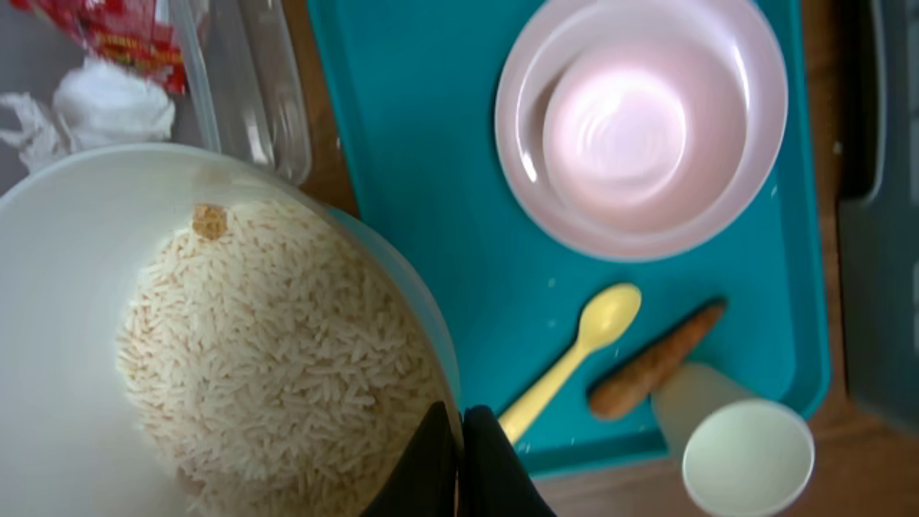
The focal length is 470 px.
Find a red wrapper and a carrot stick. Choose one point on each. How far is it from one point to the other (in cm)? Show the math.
Red wrapper: at (106, 22), depth ≈ 30.5 cm
Carrot stick: at (654, 365), depth ≈ 33.2 cm
Difference across the image ≈ 43.9 cm
Depth difference = 33.2 − 30.5 = 2.7 cm
Total distance = √(difference across the image² + depth difference²) = √(43.9² + 2.7²) = 44.0 cm
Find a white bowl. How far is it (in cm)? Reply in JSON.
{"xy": [59, 287], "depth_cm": 10.6}
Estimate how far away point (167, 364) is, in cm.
12.7
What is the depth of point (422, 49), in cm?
31.8
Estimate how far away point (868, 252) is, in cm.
31.1
